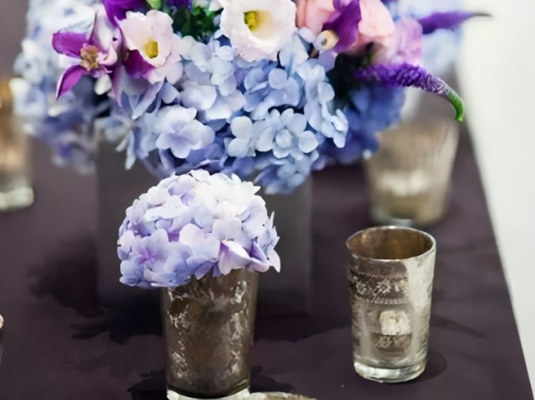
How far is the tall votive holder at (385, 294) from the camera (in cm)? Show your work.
Edge pixels: (390, 226), (390, 382)
Physical size ≈ 8.9 cm
Size in pixels = 382 - 226 = 156 px
Focal length ≈ 3010 px
Distance = focal length · physical size / size in pixels = 3010 · 8.9 / 156 = 171.7 cm
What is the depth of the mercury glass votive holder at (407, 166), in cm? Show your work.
Edge pixels: (414, 119), (414, 226)
Physical size ≈ 7.0 cm
Size in pixels = 226 - 119 = 107 px
Distance = focal length · physical size / size in pixels = 3010 · 7.0 / 107 = 196.9 cm
